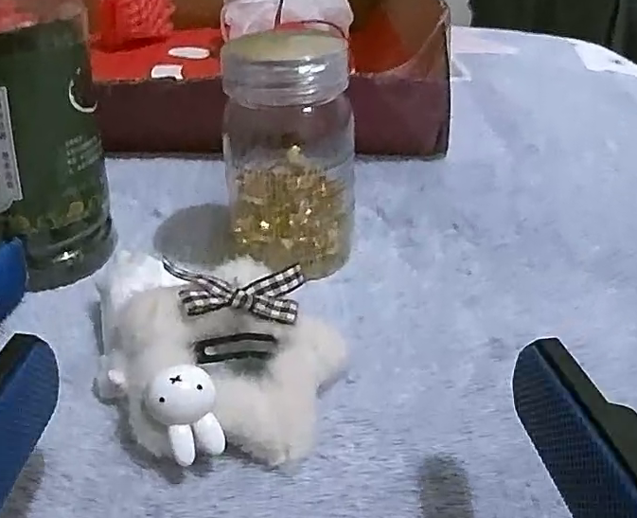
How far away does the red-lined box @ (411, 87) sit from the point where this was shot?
around 24.9 cm
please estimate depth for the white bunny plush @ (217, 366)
around 14.2 cm
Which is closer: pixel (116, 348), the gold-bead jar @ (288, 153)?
pixel (116, 348)
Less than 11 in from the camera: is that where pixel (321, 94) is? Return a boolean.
true
